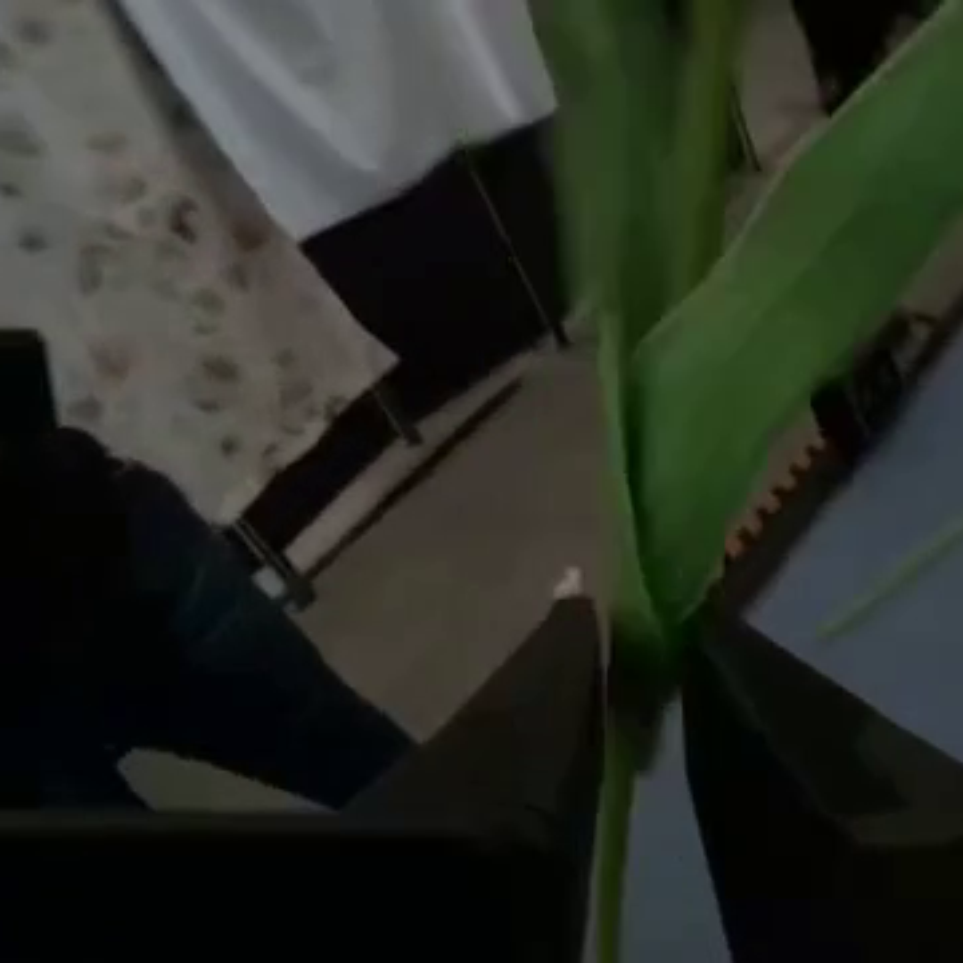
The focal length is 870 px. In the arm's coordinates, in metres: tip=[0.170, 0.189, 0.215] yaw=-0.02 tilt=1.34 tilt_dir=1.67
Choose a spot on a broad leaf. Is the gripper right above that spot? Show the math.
Broad leaf: pixel (849, 268)
Going straight down, the gripper lands at: (645, 634)
Error right in the image ≈ 0.039 m
Error up in the image ≈ 0.017 m
Image right, in the arm's axes = (cos(yaw), sin(yaw)) = (cos(-0.02), sin(-0.02)) = (1.000, -0.020)
Image up, in the arm's axes = (-sin(yaw), cos(yaw)) = (0.020, 1.000)
Move = error right × image right + error up × image up = 0.039 × (1.000, -0.020) + 0.017 × (0.020, 1.000) = (0.039, 0.016) m
Goal = tip + move = (0.170, 0.189) + (0.039, 0.016) = (0.209, 0.205) m
Distance to move = √(0.039² + 0.016²) = 0.042 m
Lined up (within 0.02 m)? 0.042 ≥ 0.02, so no
